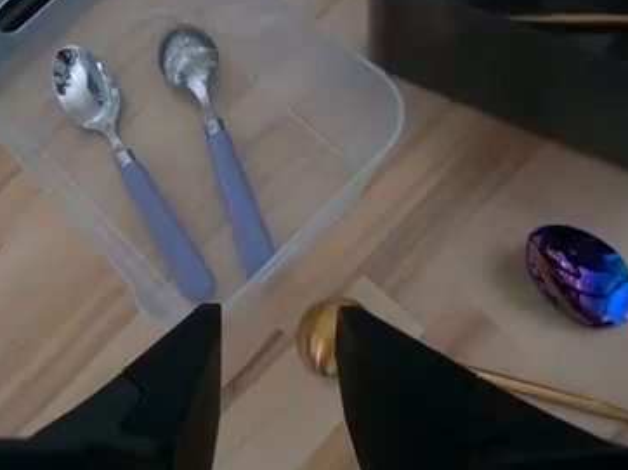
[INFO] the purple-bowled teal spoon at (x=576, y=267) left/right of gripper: Right
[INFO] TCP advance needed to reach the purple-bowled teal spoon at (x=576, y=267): 14 cm
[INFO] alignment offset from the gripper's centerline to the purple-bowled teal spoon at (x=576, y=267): 14 cm to the right and 4 cm down
